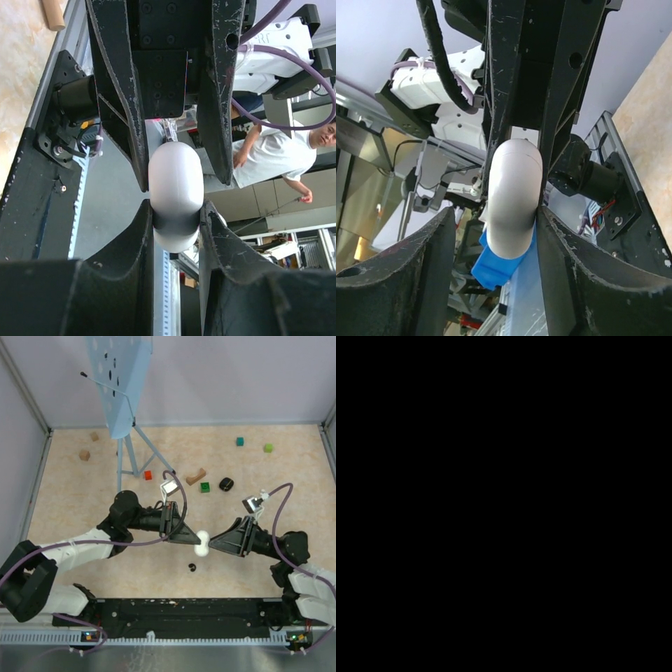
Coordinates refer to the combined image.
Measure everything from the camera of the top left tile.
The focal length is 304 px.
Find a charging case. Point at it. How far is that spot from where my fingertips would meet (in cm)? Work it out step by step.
Where the fingertips would meet: at (179, 207), depth ~ 14.9 cm
Charging case: at (175, 182), depth ~ 12.3 cm
Forward = object depth - fingertip depth = 12.3 - 14.9 = -2.6 cm
Right of the fingertips ~ -0.2 cm
Down from the fingertips ~ -1.3 cm
Distance = sqrt(forward**2 + right**2 + down**2) = sqrt((-2.6)**2 + (-0.2)**2 + (-1.3)**2) = 2.9 cm
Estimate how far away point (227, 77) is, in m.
0.171
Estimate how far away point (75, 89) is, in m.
0.428
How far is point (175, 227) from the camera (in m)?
0.130
